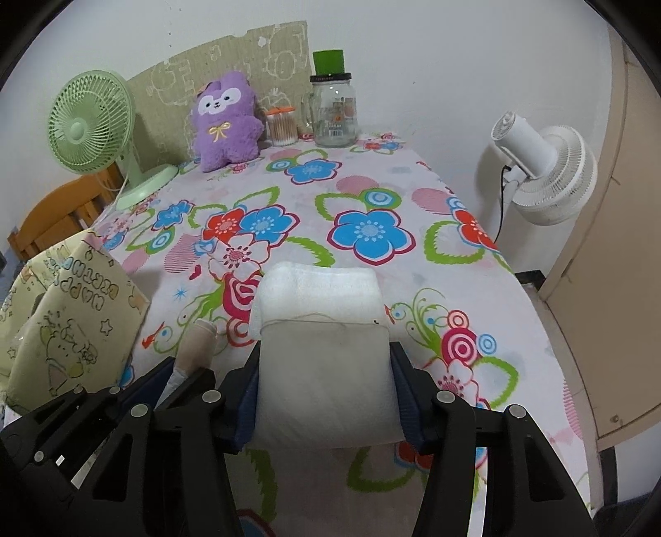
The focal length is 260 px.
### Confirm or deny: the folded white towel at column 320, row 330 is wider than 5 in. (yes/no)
no

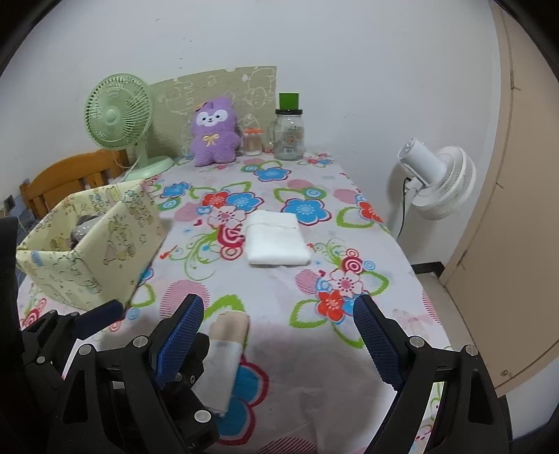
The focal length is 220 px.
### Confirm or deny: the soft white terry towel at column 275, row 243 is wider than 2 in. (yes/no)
yes

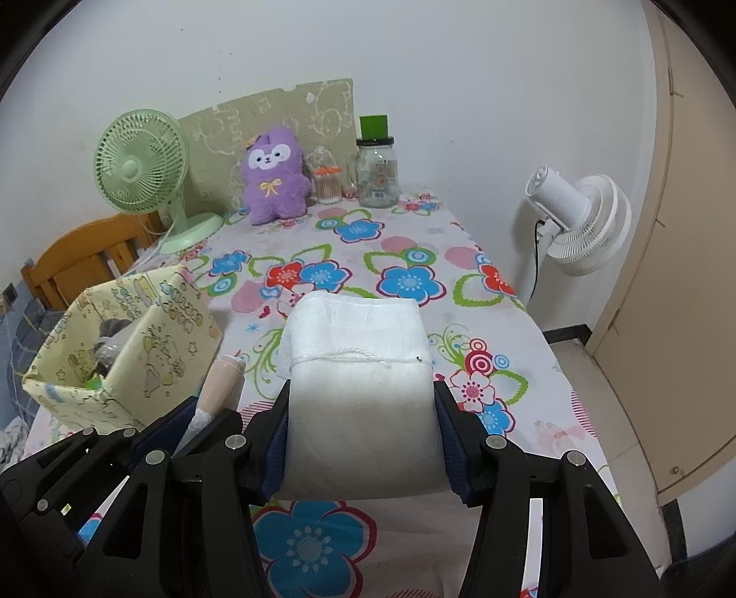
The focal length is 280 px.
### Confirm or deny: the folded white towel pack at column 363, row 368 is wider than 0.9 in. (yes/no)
yes

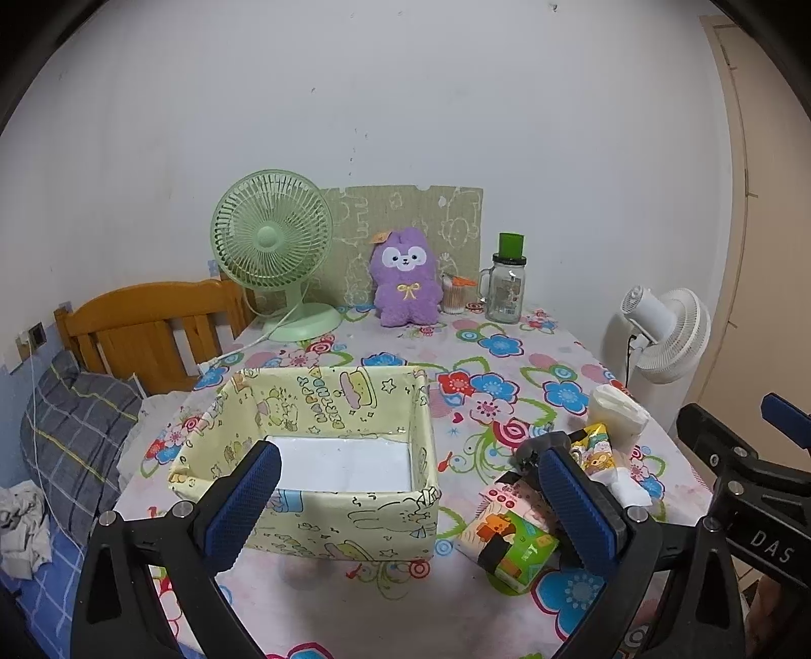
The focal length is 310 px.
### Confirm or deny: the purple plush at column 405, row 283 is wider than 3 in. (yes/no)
yes

